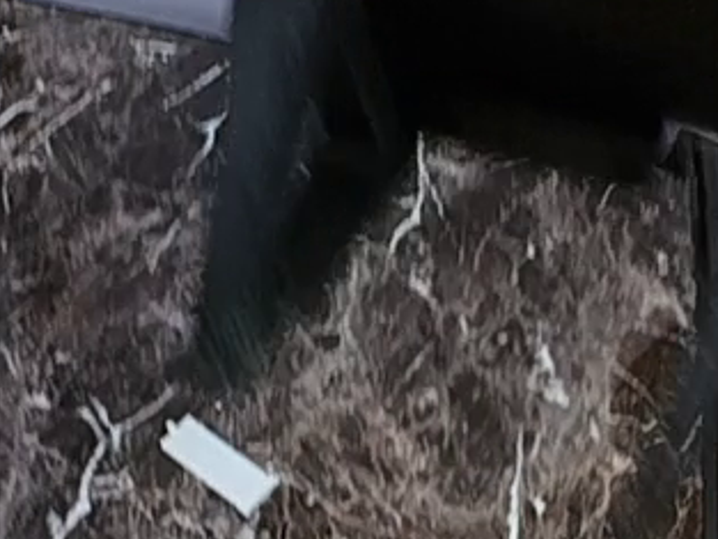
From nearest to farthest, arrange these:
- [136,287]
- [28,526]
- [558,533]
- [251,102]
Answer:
[251,102]
[28,526]
[558,533]
[136,287]

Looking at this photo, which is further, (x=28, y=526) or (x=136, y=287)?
(x=136, y=287)

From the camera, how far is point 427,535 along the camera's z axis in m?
0.383

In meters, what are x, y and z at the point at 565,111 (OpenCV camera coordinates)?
(0.039, -0.030, 0.145)

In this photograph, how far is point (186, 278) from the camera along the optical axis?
0.480 meters

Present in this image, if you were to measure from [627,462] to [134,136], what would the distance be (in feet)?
1.352

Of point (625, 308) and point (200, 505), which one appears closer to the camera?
point (200, 505)

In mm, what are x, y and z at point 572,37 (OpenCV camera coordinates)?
(36, -40, 129)

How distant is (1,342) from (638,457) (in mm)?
379

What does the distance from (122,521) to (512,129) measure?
299 millimetres

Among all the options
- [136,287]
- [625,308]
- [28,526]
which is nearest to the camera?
[28,526]

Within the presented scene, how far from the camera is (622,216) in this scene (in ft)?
1.946

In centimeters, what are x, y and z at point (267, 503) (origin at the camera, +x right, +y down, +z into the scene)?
(-4.7, 11.7, 38.2)

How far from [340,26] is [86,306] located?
36.8cm

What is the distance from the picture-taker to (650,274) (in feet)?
1.810

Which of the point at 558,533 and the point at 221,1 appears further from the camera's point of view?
the point at 221,1

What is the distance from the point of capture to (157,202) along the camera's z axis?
52.4 cm

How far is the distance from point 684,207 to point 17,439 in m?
0.529

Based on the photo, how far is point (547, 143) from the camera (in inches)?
5.86

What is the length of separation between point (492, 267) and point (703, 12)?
42.6 cm

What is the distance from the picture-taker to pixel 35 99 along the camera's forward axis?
0.587 meters

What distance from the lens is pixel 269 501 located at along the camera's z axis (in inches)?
15.11

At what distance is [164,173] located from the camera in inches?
21.46
